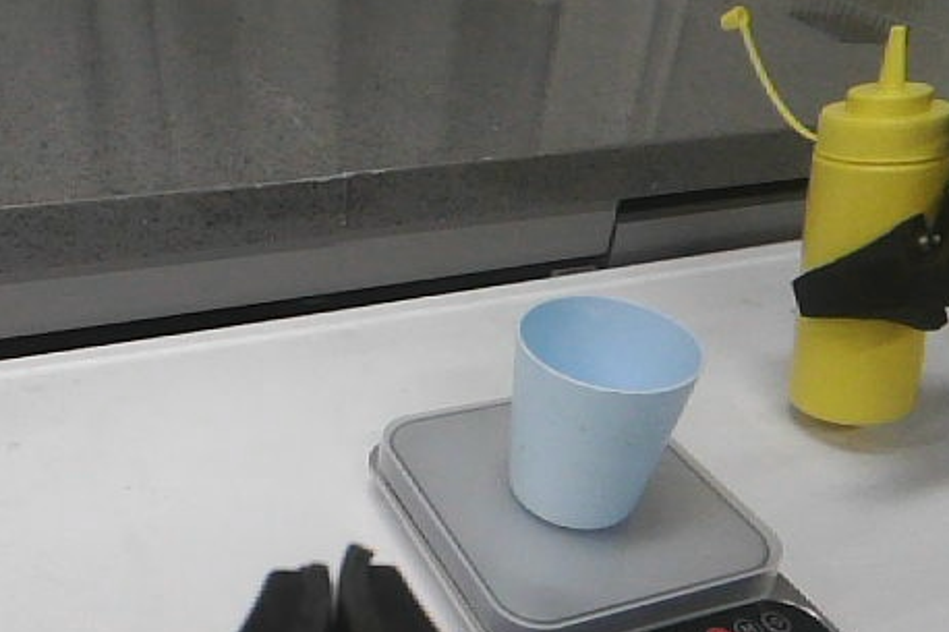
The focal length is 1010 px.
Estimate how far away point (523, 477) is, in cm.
44.7
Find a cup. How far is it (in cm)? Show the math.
Position in the image: (608, 367)
Edge pixels: (588, 527), (615, 299)
Apparent span = √((615 − 588)² + (527 − 299)²) = 230 px
True span ≈ 10.1 cm
Distance from the camera = focal length × true span ÷ apparent span = 1010 × 10.1 ÷ 230 = 44.4 cm
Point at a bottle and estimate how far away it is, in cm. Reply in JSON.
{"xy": [883, 144], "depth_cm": 48.1}
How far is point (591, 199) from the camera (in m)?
0.69
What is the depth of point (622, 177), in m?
0.69
